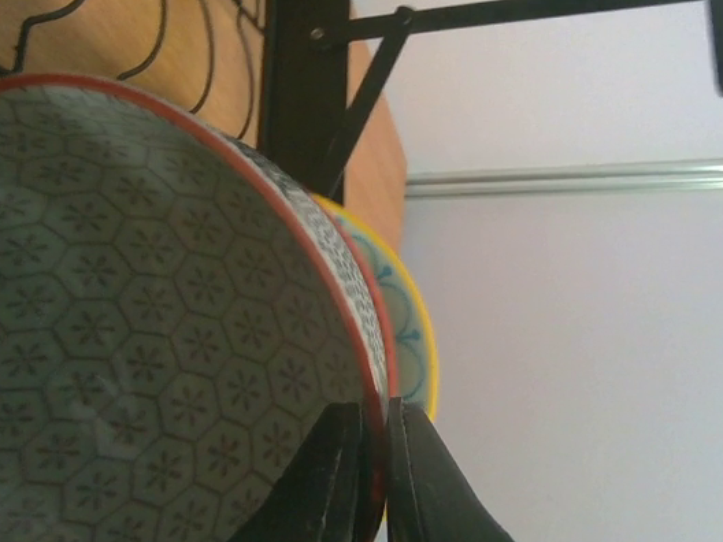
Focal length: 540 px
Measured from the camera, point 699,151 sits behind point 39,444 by 51.5 centimeters.
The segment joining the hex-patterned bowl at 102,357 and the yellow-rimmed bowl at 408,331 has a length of 8.3 centimeters.
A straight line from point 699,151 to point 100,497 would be 73.2 centimeters long.
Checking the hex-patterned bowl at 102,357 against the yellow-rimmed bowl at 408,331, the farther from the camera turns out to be the yellow-rimmed bowl.
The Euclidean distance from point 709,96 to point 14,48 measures 63.7 centimeters.
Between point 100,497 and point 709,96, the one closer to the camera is point 100,497.
